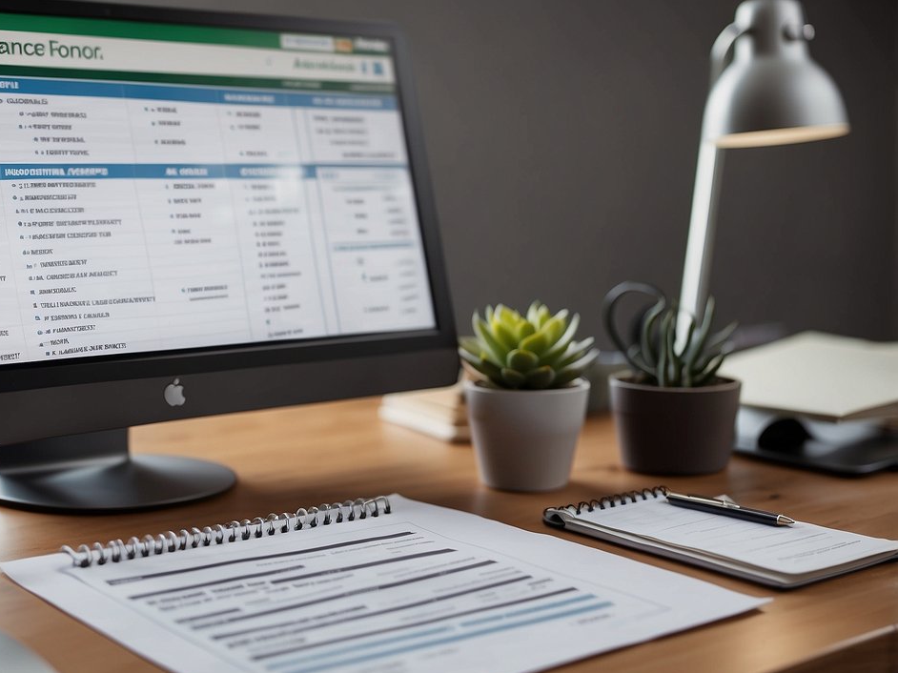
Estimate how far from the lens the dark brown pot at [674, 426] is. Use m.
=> Somewhere near 1.050 m.
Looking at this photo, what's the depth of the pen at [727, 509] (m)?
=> 0.932 m, roughly.
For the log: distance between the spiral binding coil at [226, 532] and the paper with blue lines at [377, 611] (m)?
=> 0.133 m
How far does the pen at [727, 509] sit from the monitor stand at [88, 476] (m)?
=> Approximately 0.391 m.
